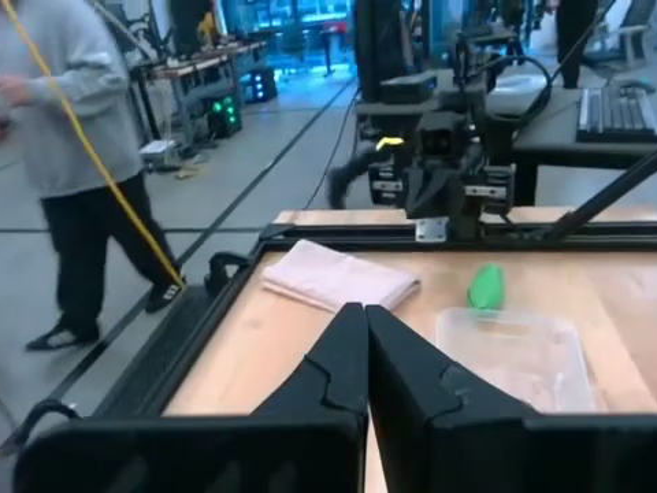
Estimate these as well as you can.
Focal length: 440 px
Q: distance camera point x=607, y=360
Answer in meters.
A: Close to 0.516 meters.
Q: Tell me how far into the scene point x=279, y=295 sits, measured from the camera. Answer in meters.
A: Roughly 0.716 meters from the viewpoint.
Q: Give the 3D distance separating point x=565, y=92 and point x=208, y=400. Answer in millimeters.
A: roughly 1432 millimeters
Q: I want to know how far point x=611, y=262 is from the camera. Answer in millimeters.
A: Looks like 690 millimeters.
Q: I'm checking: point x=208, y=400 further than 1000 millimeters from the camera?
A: No
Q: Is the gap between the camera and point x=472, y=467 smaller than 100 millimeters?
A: Yes
